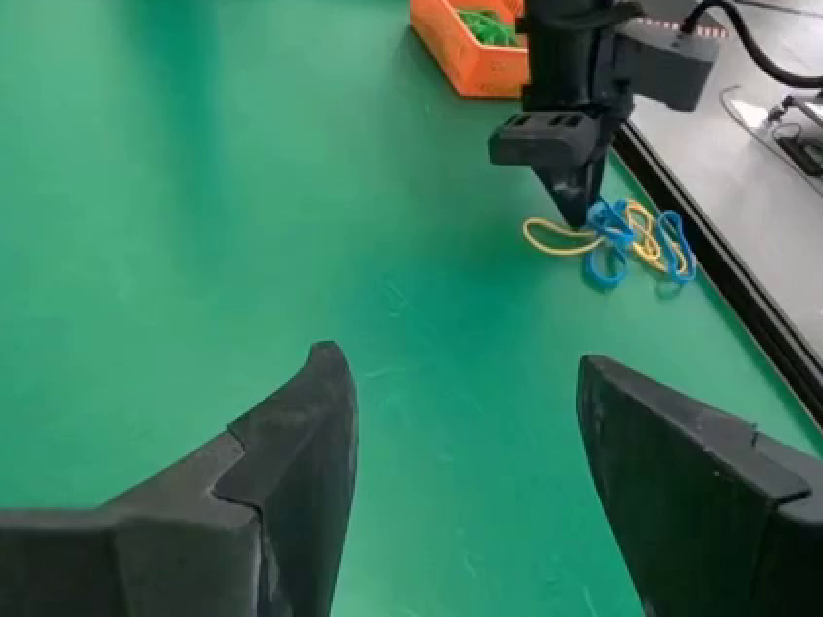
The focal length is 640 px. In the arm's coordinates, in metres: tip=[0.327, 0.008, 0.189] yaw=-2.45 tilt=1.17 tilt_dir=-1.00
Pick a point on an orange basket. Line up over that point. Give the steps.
Orange basket: pixel (481, 59)
Where the gripper would land: below the picture
Offset right in the picture ~ 0.082 m
Offset up in the picture ~ 0.420 m
Picture right, in the arm's axes = (cos(yaw), sin(yaw)) = (cos(-2.45), sin(-2.45)) = (-0.770, -0.638)
Picture up, in the arm's axes = (-sin(yaw), cos(yaw)) = (0.638, -0.770)
Move = offset right * picture right + offset up * picture up = 0.082 * (-0.770, -0.638) + 0.420 * (0.638, -0.770) = (0.205, -0.376) m
New position = tip + move = (0.327, 0.008) + (0.205, -0.376) = (0.532, -0.368) m
Length of the move = sqrt(0.205**2 + (-0.376)**2) = 0.428 m
Already lined up (within 0.02 m)? 0.428 >= 0.02, so no
